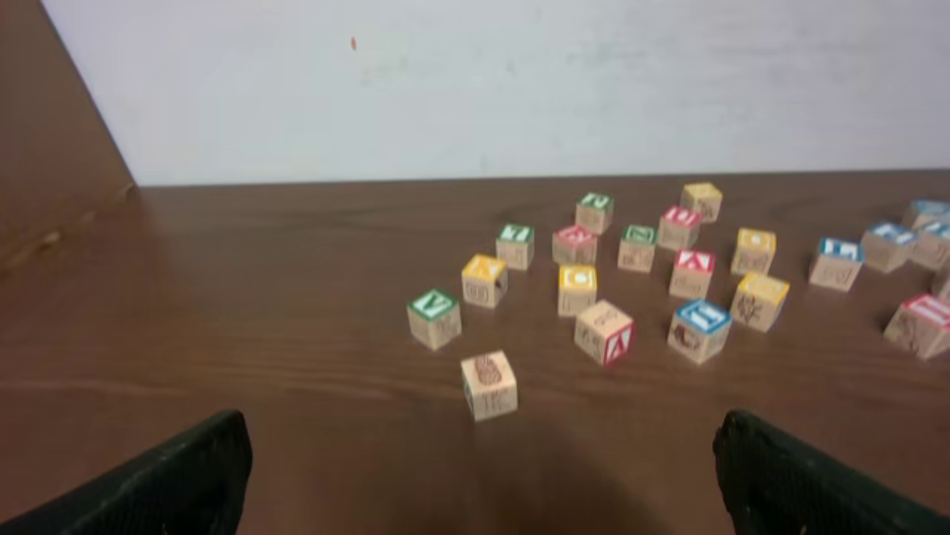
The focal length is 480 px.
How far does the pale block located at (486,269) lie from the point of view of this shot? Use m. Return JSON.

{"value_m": 0.407}

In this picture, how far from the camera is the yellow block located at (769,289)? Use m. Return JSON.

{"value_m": 0.365}

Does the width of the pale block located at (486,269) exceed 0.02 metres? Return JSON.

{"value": true}

